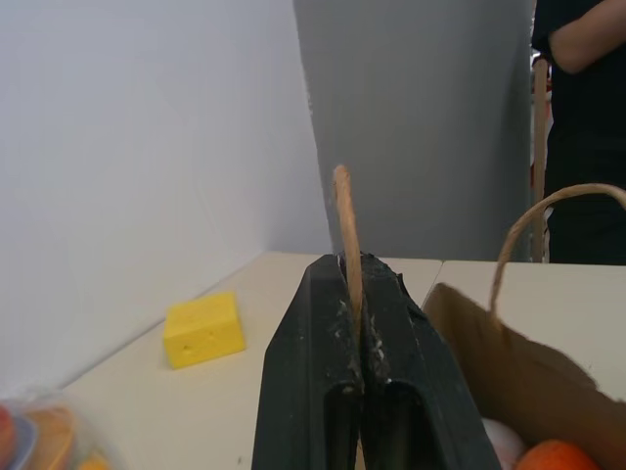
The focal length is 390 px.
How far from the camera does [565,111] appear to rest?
2.758 ft

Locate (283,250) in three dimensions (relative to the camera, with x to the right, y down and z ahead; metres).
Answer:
(-0.070, 0.031, 0.909)

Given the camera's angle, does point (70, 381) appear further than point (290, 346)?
Yes

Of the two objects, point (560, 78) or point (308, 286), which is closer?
point (308, 286)

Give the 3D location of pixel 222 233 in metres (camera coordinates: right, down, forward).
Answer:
(-0.176, -0.007, 0.753)

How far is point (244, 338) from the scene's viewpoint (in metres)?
0.554

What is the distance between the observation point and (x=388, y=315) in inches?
2.61

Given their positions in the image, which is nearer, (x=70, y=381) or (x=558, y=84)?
(x=70, y=381)

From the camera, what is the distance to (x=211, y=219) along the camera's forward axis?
0.729m

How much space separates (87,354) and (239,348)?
235mm

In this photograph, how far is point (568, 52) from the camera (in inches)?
30.90

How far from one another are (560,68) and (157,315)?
3.117 ft

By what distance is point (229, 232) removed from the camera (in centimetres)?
76.7

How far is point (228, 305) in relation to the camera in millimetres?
552

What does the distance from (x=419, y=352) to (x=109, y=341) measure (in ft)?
2.076

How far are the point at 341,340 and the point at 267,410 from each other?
1.5cm

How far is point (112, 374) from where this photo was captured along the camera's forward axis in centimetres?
52.9
